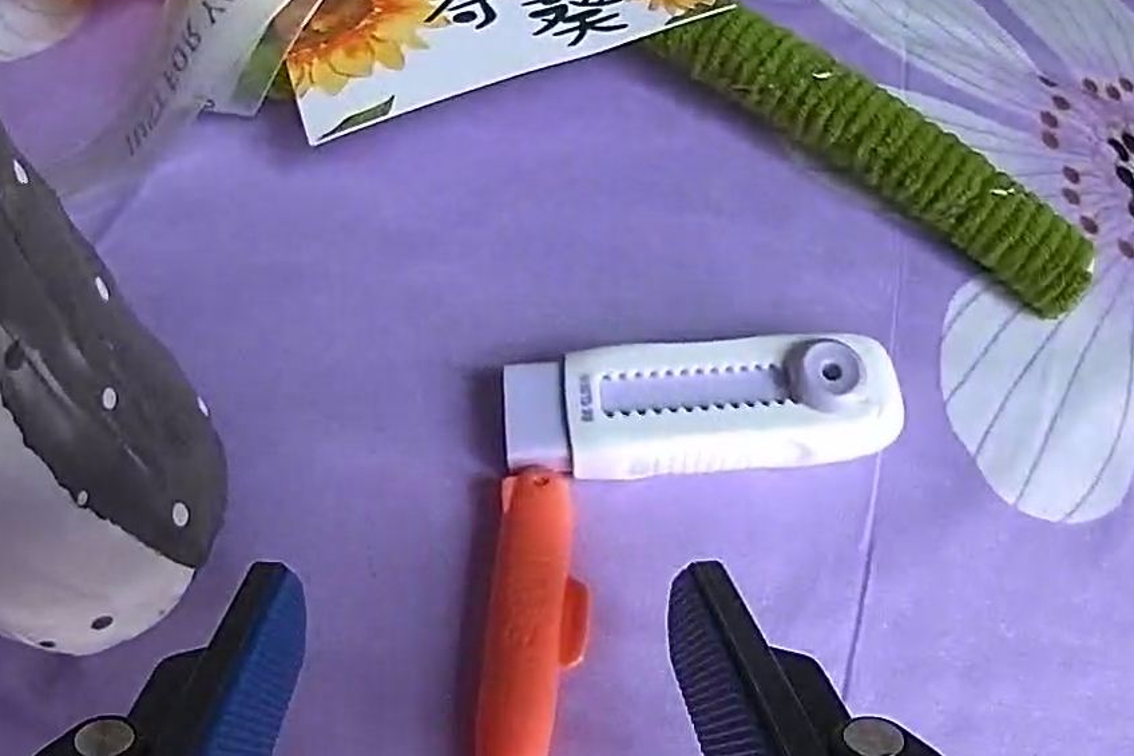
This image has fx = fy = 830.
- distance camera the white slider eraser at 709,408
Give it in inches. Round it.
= 6
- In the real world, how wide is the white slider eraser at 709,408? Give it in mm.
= 25
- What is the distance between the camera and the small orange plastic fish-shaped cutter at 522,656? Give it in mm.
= 130
